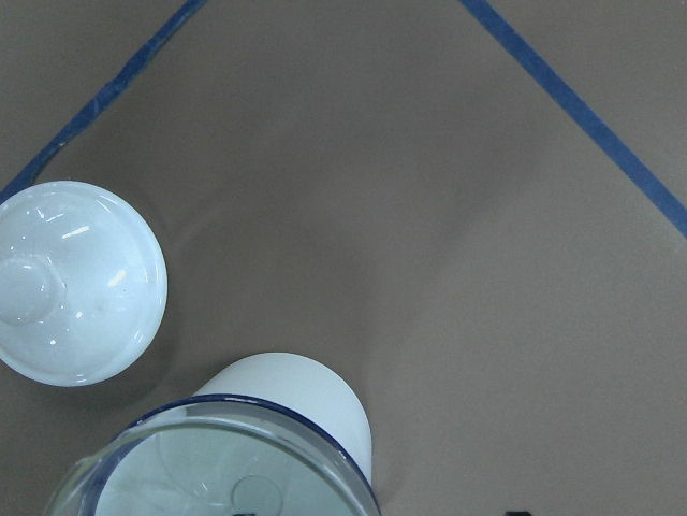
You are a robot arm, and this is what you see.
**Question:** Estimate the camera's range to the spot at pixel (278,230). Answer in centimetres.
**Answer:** Roughly 26.2 cm.

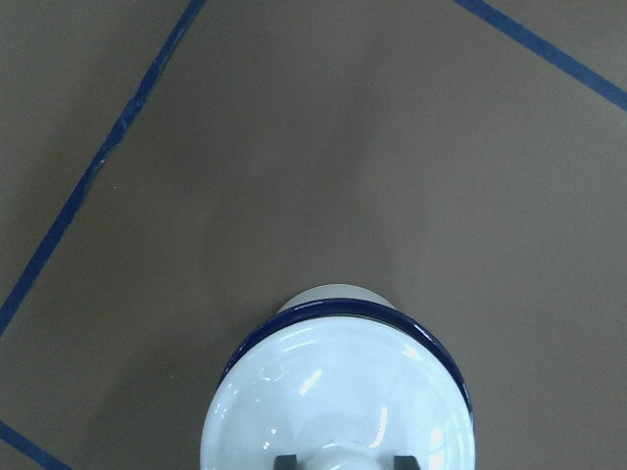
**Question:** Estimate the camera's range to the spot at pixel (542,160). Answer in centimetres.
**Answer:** Roughly 27.9 cm.

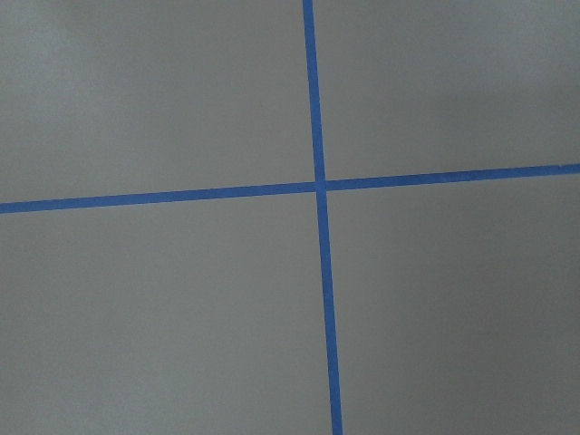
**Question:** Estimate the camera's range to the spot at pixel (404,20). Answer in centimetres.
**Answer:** Roughly 41.1 cm.

